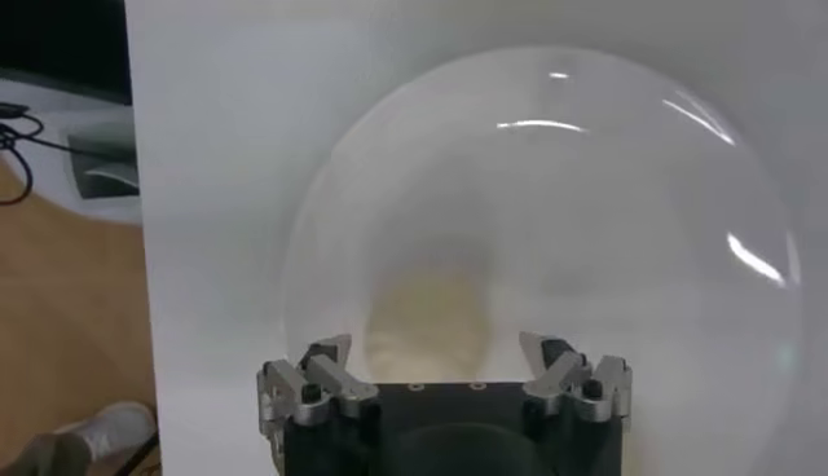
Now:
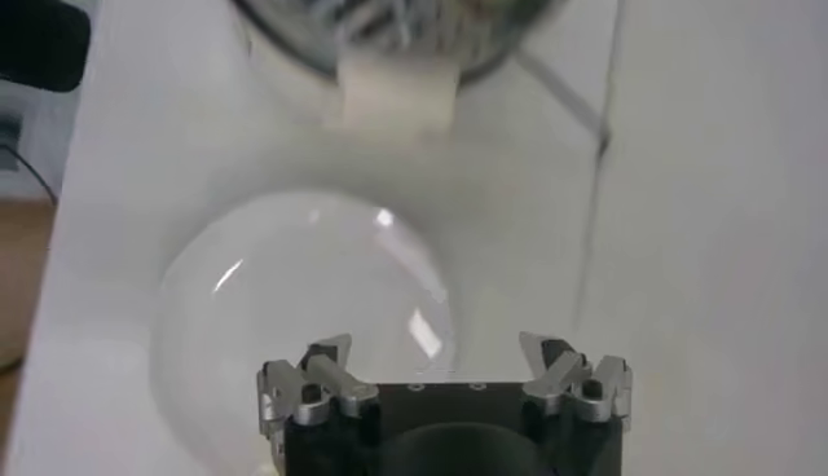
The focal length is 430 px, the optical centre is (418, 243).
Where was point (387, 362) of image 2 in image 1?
[671, 326]
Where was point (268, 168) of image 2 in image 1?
[400, 48]
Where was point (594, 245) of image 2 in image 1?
out of view
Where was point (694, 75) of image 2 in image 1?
out of view
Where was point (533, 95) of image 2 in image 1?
out of view
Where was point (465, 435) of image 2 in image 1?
on the gripper
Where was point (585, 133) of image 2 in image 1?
out of view
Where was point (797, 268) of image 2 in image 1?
out of view
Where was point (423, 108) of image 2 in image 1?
out of view
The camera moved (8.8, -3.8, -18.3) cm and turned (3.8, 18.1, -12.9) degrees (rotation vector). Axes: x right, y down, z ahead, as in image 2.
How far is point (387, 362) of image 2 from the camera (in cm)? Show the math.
Same point in image 1: (671, 326)
Lens distortion: small
Corrected for the turn = (671, 326) rotated by (-3.8, -18.1, 12.9) degrees = (492, 380)
Parallax in x = 492 - 387 = 105 px
Pixels from centre = 492 - 418 = 74 px
Depth = (focal length * move right - pixels from centre * move ahead) / parallax = (430 * 8.8 - 74 * (-18.3)) / 105 = (3784 - (-1354.2)) / 105 = 5138.2 / 105 = 48.9 cm
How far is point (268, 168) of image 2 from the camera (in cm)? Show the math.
Same point in image 1: (400, 48)
Lens distortion: small
Corrected for the turn = (400, 48) rotated by (-3.8, -18.1, 12.9) degrees = (304, 58)
Parallax in y = 58 - 168 = -110 px
Pixels from centre = 58 - 243 = -185 px
Depth = (focal length * move down - pixels from centre * move ahead) / parallax = (430 * (-3.8) - (-185) * (-18.3)) / (-110) = (-1634 - 3385.5) / (-110) = -5019.5 / (-110) = 45.6 cm
